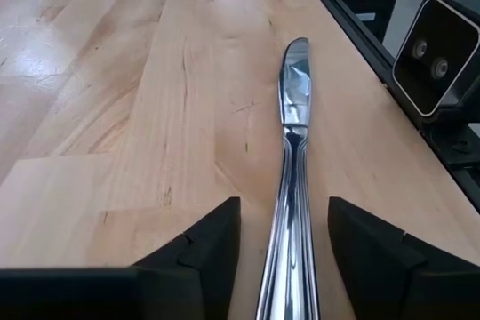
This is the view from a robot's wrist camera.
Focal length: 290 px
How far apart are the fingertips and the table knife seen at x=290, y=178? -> About 1.7 cm.
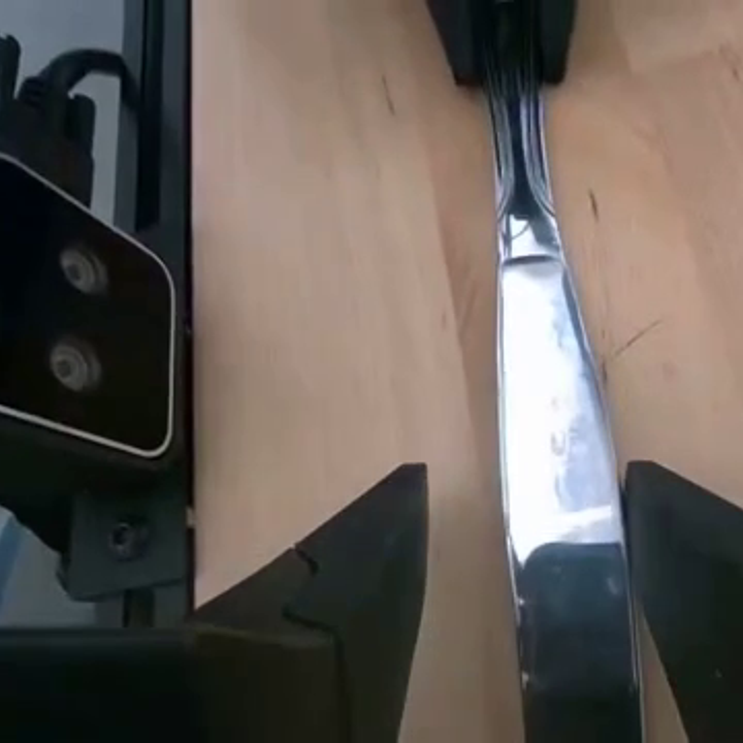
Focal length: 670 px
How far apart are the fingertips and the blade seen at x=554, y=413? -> About 1.3 cm.
